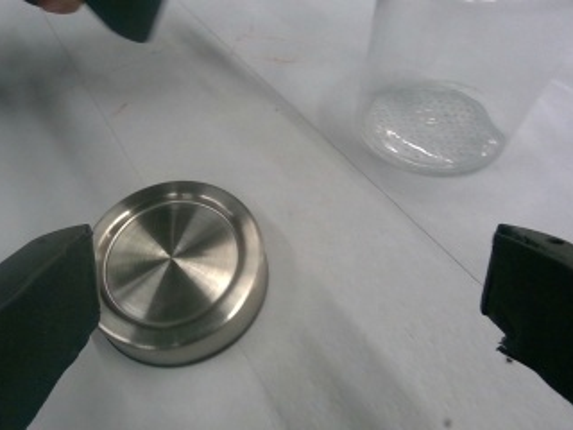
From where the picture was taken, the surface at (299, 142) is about 20.3 cm away.
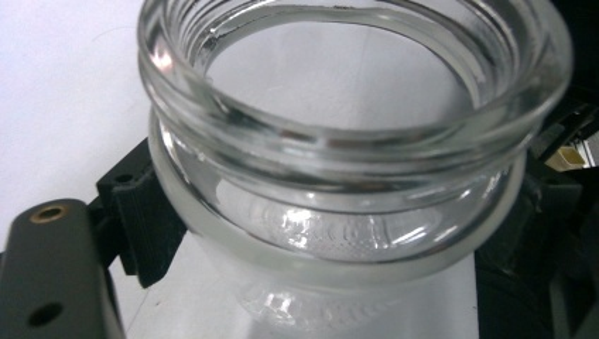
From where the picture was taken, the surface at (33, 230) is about 6.3 cm away.
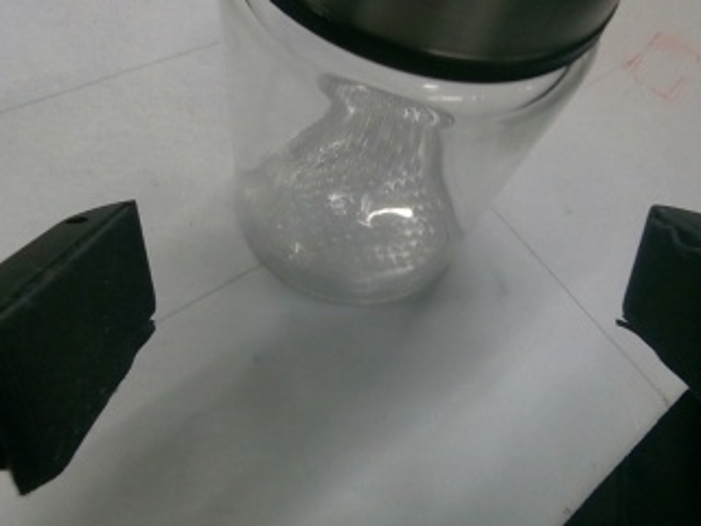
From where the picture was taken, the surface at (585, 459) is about 13.1 cm away.
